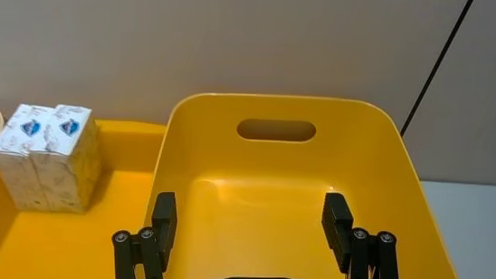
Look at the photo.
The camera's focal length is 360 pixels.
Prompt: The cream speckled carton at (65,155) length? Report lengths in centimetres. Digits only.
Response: 11.0

